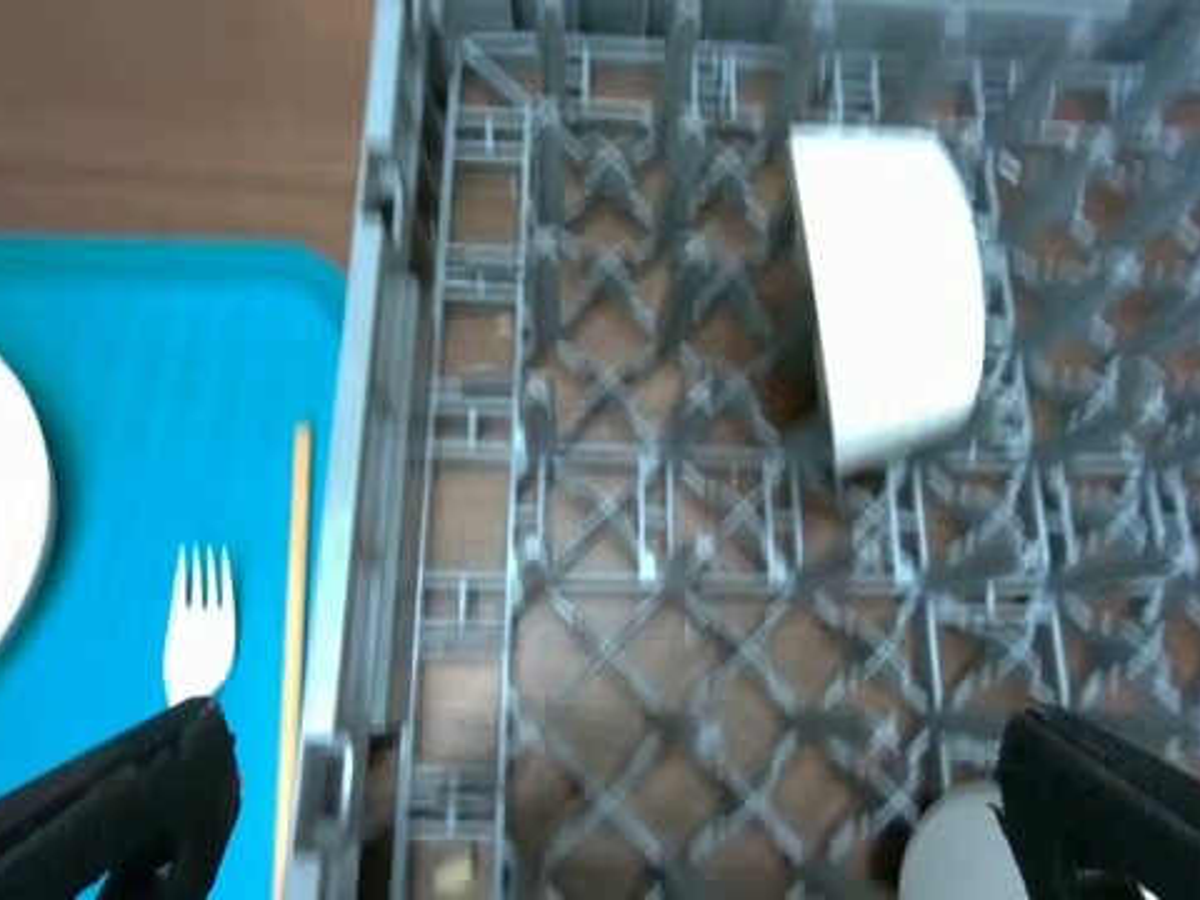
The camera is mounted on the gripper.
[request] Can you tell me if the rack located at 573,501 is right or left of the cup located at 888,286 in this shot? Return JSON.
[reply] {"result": "left"}
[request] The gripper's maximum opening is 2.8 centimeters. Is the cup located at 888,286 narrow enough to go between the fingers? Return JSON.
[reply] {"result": false}
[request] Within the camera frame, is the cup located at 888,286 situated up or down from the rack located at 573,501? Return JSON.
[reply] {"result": "up"}
